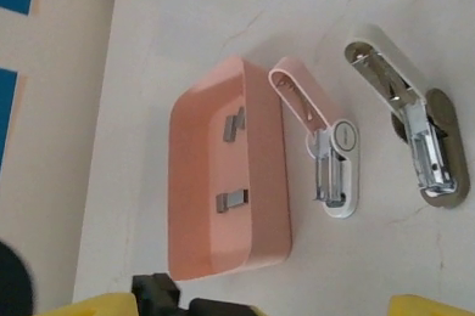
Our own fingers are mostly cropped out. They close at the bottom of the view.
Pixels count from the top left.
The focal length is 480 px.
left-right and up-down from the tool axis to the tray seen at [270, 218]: Right by 1 centimeter / down by 14 centimeters.
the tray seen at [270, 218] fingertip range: 27 centimeters.
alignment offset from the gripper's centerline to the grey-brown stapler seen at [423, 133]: Right by 9 centimeters / down by 4 centimeters.
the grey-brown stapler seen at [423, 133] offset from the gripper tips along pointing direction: 17 centimeters.
